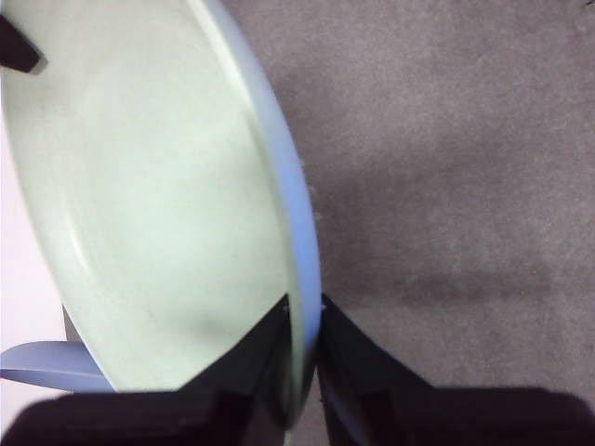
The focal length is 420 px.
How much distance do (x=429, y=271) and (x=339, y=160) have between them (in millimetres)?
110

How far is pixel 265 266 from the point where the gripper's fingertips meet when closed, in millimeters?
26

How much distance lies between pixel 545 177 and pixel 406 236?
0.093 metres

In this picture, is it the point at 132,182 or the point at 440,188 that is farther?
the point at 440,188

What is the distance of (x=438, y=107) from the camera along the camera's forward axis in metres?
0.280

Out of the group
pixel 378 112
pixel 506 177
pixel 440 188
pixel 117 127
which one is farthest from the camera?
pixel 378 112

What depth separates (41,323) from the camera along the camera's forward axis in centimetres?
67.1

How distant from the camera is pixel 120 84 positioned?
0.167 meters

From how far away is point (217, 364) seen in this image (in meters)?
0.088

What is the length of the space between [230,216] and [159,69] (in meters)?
0.057

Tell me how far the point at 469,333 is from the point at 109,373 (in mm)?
214

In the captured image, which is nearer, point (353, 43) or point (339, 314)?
point (339, 314)

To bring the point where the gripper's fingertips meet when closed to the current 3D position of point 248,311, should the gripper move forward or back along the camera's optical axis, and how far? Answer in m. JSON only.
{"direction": "forward", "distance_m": 0.034}

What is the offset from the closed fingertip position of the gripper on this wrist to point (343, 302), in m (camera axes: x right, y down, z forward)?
(0.031, 0.035, 0.200)

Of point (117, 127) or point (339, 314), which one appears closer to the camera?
point (339, 314)

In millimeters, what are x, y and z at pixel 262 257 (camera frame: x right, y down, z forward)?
(-15, 12, 151)

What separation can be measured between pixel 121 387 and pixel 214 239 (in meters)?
0.104

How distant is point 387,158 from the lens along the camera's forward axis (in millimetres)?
306

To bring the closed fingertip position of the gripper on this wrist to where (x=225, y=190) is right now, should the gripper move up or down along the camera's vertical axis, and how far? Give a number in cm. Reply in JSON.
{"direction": "up", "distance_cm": 3.9}

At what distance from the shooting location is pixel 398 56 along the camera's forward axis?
0.974 feet

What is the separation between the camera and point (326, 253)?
342 millimetres

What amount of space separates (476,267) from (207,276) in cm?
17.4

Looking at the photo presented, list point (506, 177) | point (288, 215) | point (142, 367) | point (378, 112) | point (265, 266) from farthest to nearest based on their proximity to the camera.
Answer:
point (378, 112) > point (506, 177) > point (142, 367) > point (265, 266) > point (288, 215)

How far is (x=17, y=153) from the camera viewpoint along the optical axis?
0.220m

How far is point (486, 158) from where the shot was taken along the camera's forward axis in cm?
26.3

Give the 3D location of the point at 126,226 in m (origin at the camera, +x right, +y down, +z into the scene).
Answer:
(-0.087, 0.001, 0.208)

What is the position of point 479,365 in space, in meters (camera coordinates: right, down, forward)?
(0.111, 0.090, 0.270)
